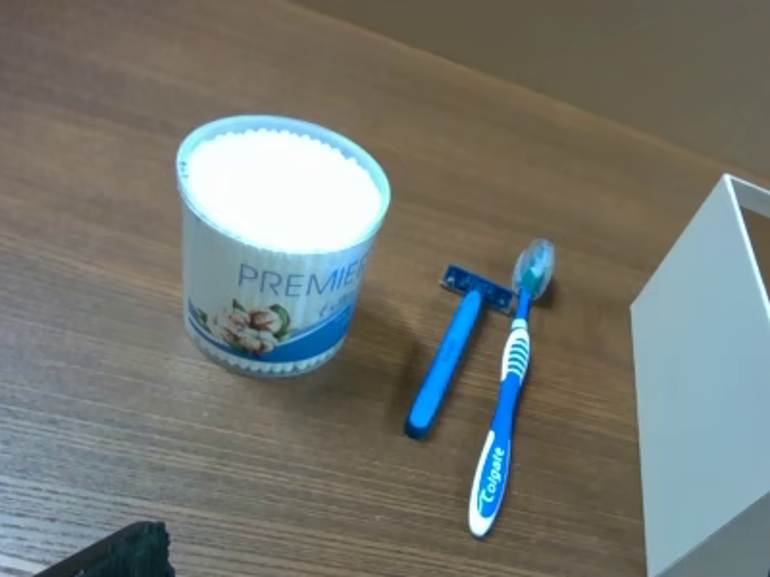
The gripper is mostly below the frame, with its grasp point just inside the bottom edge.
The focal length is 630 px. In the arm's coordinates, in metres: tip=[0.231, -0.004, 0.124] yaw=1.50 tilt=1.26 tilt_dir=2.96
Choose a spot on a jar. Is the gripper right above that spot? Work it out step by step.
Jar: at (283, 247)
Going straight down, the gripper lands: below the picture
Error right in the picture ≈ -0.050 m
Error up in the picture ≈ 0.135 m
Picture right, in the arm's axes = (cos(yaw), sin(yaw)) = (cos(1.50), sin(1.50)) = (0.071, 0.997)
Picture up, in the arm's axes = (-sin(yaw), cos(yaw)) = (-0.997, 0.071)
Move = error right * picture right + error up * picture up = -0.050 * (0.071, 0.997) + 0.135 * (-0.997, 0.071) = (-0.138, -0.040) m
New position = tip + move = (0.231, -0.004) + (-0.138, -0.040) = (0.093, -0.044) m
Distance to move = sqrt((-0.138)^2 + (-0.040)^2) = 0.144 m
Lined up (within 0.02 m)? 0.144 >= 0.02, so no
